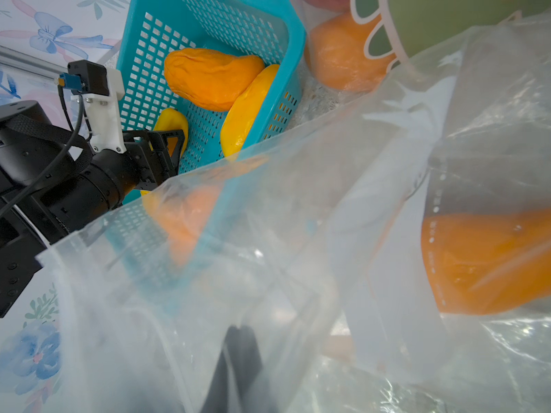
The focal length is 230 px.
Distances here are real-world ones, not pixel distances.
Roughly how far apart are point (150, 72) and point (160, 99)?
4.0 centimetres

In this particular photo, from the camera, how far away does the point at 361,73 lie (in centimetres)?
21.0

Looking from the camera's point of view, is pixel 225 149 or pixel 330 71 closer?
pixel 330 71

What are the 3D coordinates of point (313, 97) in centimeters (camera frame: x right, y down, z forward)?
(4.3, -12.2, 28.9)

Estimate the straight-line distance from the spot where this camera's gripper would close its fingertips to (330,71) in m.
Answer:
0.215

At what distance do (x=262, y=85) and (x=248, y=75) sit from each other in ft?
0.126

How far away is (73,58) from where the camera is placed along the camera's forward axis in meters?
0.517

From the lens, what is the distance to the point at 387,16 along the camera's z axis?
17.2cm

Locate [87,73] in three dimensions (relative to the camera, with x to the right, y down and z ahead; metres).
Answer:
(-0.194, -0.129, 0.215)

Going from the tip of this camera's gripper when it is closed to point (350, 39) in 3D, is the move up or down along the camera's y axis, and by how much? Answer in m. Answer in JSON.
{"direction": "up", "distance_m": 0.170}

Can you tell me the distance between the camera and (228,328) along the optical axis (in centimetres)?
13.9

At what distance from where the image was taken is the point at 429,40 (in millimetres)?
186

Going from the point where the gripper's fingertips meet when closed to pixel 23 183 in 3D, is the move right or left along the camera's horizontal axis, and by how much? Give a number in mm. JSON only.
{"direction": "left", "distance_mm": 195}

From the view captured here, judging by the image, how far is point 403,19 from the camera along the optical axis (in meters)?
0.174

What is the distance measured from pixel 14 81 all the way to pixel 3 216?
0.602 metres

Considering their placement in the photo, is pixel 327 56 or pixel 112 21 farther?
pixel 112 21

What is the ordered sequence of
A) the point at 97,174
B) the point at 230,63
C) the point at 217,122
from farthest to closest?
the point at 217,122
the point at 230,63
the point at 97,174

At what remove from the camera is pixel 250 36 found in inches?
10.30

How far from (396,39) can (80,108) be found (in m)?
0.287

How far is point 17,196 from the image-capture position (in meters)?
0.156

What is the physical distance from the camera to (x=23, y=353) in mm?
487

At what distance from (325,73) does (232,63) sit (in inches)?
5.06

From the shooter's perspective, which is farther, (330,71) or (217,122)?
(217,122)

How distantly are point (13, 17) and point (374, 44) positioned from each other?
665 mm

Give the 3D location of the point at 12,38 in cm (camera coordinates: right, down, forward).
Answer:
(-57.6, -34.7, 42.9)

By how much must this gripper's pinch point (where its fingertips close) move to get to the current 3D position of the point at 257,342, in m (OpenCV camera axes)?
(0.000, 0.036, 0.064)

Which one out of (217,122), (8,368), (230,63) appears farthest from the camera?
(8,368)
